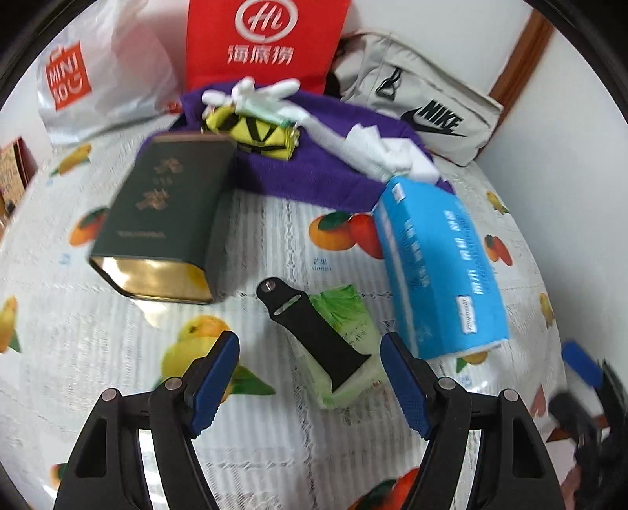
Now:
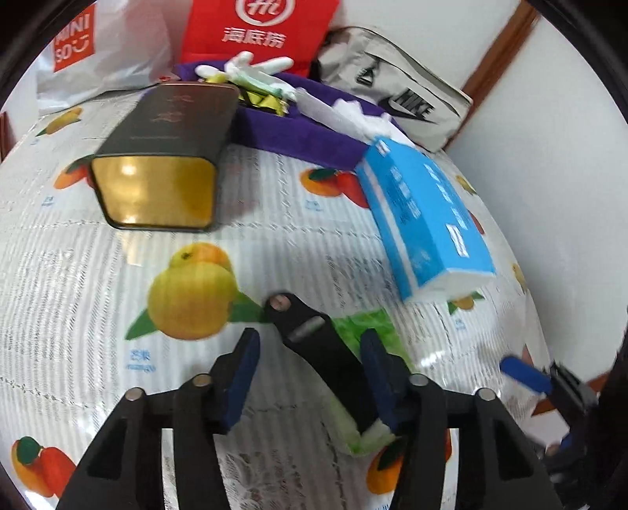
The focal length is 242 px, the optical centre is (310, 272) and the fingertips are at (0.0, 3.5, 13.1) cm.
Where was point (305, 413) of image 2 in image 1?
[292, 468]
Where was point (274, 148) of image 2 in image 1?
[282, 194]
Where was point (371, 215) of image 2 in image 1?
[385, 268]
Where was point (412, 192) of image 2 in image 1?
[424, 254]
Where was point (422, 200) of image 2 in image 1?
[434, 264]
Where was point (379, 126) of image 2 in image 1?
[399, 156]
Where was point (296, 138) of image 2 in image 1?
[305, 183]
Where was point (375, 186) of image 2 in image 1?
[389, 236]
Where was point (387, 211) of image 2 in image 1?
[399, 269]
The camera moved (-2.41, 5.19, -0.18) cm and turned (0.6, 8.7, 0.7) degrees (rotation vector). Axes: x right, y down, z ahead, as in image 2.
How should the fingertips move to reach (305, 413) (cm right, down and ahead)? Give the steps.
Same point in image 1: (292, 468)
Lens distortion: too large to triangulate
Depth ≈ 11.5 cm
Right of the camera ≈ -0.2 cm
Down from the camera ≈ 7.6 cm
From the fingertips = (right, down, depth) - fingertips = (-0.2, 7.6, 11.5) - (0.0, 3.5, 13.1) = (-0.2, 4.1, -1.6) cm
Between the fingers? no
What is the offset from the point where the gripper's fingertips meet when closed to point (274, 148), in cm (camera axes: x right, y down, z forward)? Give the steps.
Same point in image 1: (282, 194)
Lens distortion: too large to triangulate
Depth ≈ 21.4 cm
Right of the camera ≈ -3.5 cm
Down from the camera ≈ -12.2 cm
From the fingertips = (right, down, depth) - fingertips = (-3.5, -12.2, 21.4) - (0.0, 3.5, 13.1) = (-3.5, -15.7, 8.3) cm
Between the fingers? no
